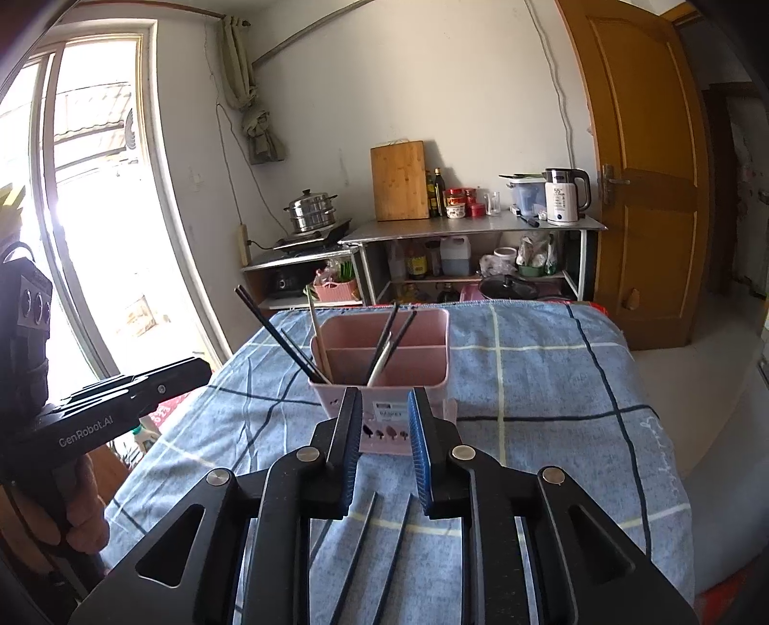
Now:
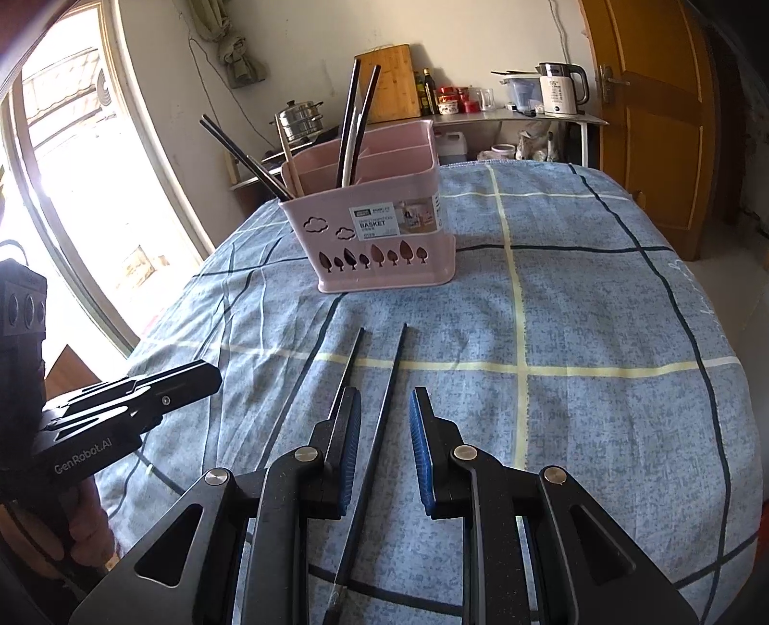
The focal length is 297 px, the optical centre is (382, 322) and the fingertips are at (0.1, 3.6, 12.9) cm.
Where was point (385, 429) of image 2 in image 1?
[393, 573]
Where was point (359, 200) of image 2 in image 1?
[381, 397]
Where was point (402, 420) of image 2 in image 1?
[405, 568]
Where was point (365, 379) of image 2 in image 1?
[378, 535]
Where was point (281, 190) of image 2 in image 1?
[311, 368]
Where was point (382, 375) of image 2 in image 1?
[392, 534]
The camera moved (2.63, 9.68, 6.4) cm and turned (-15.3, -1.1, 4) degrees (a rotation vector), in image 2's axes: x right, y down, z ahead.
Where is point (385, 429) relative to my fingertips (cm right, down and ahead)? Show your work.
In image 1: (393, 573)
Lens distortion: too large to triangulate
Estimated depth ≈ 18.4 cm
Right of the camera ≈ 0.2 cm
Down from the camera ≈ 6.9 cm
From the fingertips = (right, down, depth) - fingertips = (0.2, 6.9, 18.4) - (0.1, 3.6, 12.9) = (0.1, 3.3, 5.5) cm
Would the fingertips close on that exact spot? no
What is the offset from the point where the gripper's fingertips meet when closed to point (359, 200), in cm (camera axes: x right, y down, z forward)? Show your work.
In image 1: (381, 397)
Lens distortion: too large to triangulate
Estimated depth ≈ 23.1 cm
Right of the camera ≈ -1.9 cm
Down from the camera ≈ -10.2 cm
From the fingertips = (right, down, depth) - fingertips = (-1.9, -10.2, 23.1) - (0.1, 3.6, 12.9) = (-2.0, -13.8, 10.2) cm
Would the fingertips close on that exact spot? no
